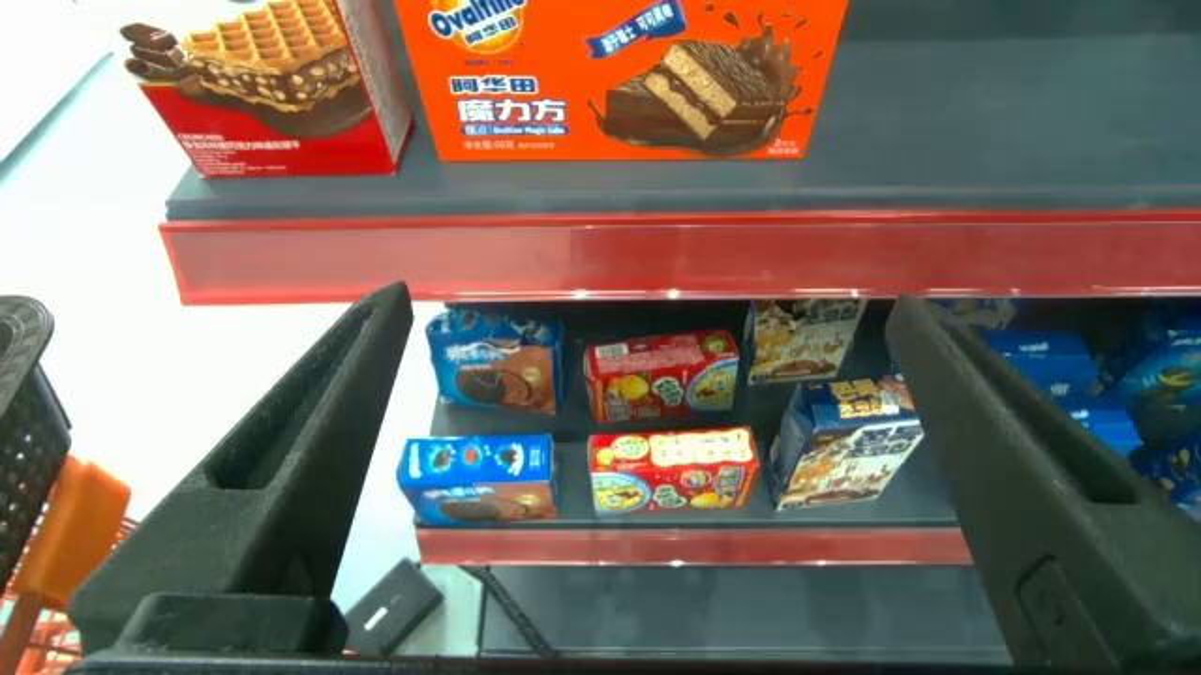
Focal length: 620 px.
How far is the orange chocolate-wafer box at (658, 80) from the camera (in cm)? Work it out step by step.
Actual size: about 17.0 cm
Endpoints: (417, 80), (824, 80)
Size in pixels = 824 - 417 = 407 px
Distance = focal length * actual size / size in pixels = 620 * 17.0 / 407 = 25.9 cm
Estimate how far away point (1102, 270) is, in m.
0.283
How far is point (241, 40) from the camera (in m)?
0.237
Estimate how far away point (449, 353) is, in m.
0.628
